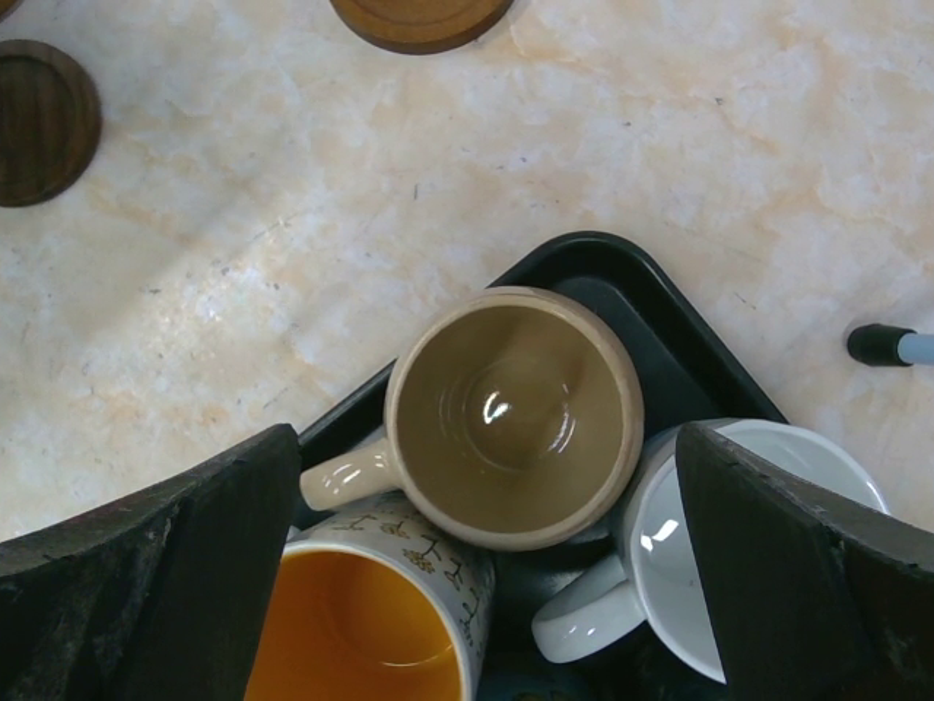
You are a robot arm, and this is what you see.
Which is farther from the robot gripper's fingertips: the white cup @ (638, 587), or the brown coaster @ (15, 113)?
The brown coaster

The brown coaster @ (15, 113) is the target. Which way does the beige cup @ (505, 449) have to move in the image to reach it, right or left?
Left

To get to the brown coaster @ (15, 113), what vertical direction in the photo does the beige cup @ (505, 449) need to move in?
Up

